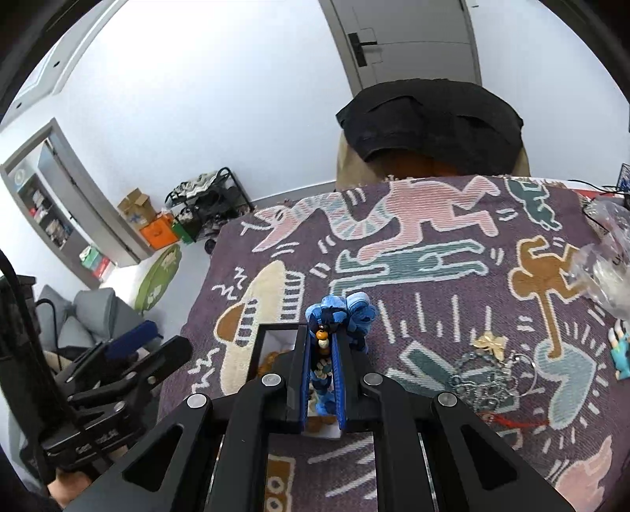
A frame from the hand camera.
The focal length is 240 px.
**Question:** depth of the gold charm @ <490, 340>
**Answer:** ~21.2 cm

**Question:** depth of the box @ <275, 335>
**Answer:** ~26.6 cm

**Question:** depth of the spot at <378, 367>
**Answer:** ~24.6 cm

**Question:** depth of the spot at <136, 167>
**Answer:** ~160.7 cm

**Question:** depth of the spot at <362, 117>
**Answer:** ~48.6 cm

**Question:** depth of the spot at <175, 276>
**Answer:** ~179.7 cm

